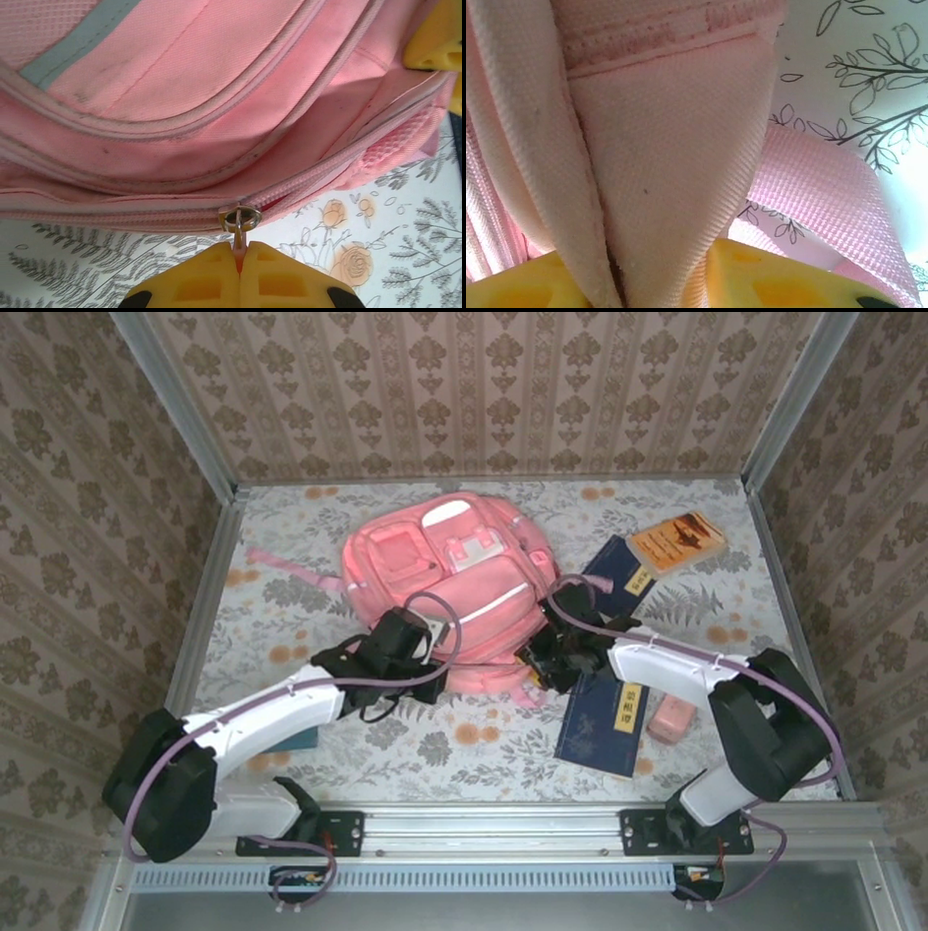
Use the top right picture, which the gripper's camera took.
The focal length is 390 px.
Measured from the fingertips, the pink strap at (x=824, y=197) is 2 inches away.
